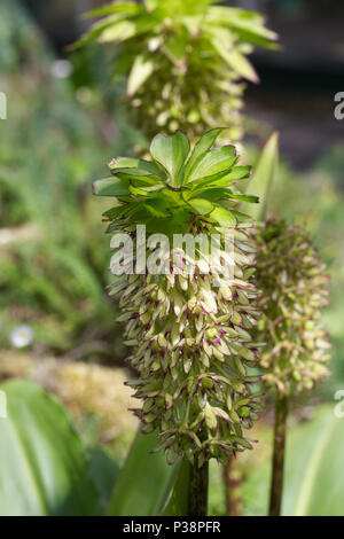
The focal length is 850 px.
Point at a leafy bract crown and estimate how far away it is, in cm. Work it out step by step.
Position in the image: (177, 185)
Edges: (94, 193), (249, 174)
Size in pixels = sqrt((249 - 94)**2 + (193 - 174)**2) = 156 px
True size ~ 8.2 cm
Depth = focal length * true size / size in pixels = 850 * 8.2 / 156 = 44.7 cm
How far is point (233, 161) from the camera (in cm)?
43.8
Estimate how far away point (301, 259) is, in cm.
54.7
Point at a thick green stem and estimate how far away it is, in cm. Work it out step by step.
Position in the image: (279, 455)
Edges: (274, 515), (282, 396)
Size in pixels = sqrt((282 - 274)**2 + (515 - 396)**2) = 119 px
True size ~ 8.0 cm
Depth = focal length * true size / size in pixels = 850 * 8.0 / 119 = 57.1 cm
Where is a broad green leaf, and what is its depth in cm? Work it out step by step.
Position in the image: (264, 178)
Edges: (255, 218), (275, 132)
Size in pixels = sqrt((275 - 255)**2 + (218 - 132)**2) = 88 px
True size ~ 6.2 cm
Depth = focal length * true size / size in pixels = 850 * 6.2 / 88 = 59.9 cm
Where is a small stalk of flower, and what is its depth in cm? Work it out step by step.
Position in the image: (187, 301)
Edges: (173, 135), (204, 510)
Size in pixels = sqrt((204 - 173)**2 + (510 - 135)**2) = 376 px
True size ~ 20.0 cm
Depth = focal length * true size / size in pixels = 850 * 20.0 / 376 = 45.2 cm
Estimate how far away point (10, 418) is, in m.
0.654
